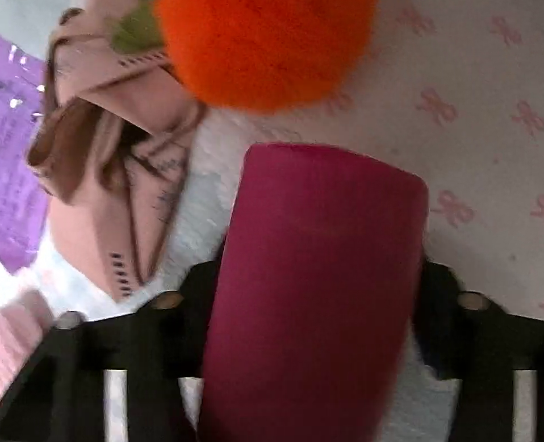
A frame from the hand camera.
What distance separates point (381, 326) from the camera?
I'd say 0.07 metres.
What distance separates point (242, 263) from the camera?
I'd say 0.08 metres.
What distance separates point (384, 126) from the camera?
I'd say 0.11 metres.
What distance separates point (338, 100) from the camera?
I'd say 0.12 metres.
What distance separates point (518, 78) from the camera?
I'd say 0.10 metres.
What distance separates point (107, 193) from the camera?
I'd say 0.12 metres.
